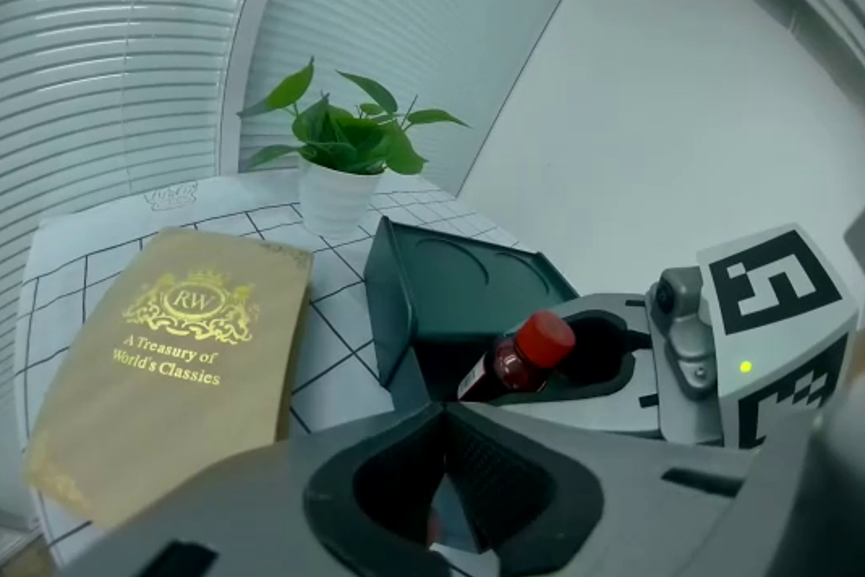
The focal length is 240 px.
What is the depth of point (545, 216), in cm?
101.9
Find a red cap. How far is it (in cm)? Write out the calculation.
Pixel: (543, 339)
Edges: (526, 320), (563, 357)
Span in pixels = sqrt((563 - 526)^2 + (357 - 320)^2) = 52 px
True span: about 2.9 cm
Distance from the camera = focal length * true span / span in pixels = 240 * 2.9 / 52 = 13.4 cm
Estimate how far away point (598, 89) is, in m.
0.717
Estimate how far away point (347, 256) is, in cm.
29.0
